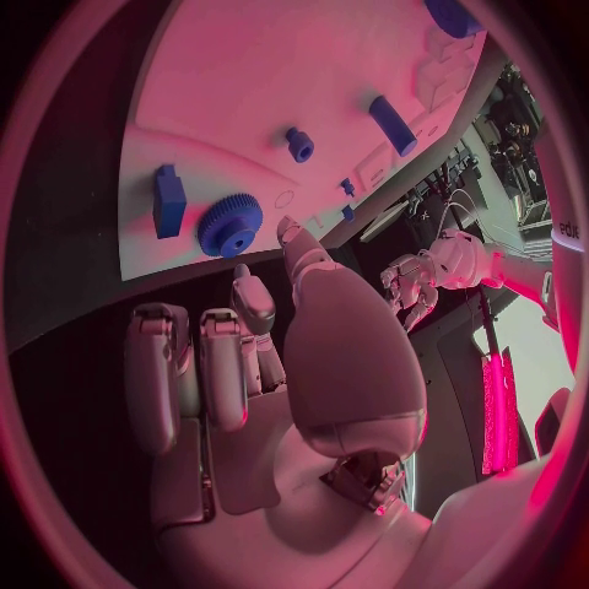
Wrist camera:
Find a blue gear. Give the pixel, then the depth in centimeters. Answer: x=230, y=223, 12 centimeters
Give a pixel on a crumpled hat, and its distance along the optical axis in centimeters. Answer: No crumpled hat in view.
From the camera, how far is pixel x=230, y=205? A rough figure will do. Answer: Approx. 11 centimeters.
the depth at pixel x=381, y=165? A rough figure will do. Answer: Approx. 19 centimeters.
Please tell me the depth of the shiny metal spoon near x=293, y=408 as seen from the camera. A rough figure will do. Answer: No shiny metal spoon in this image.
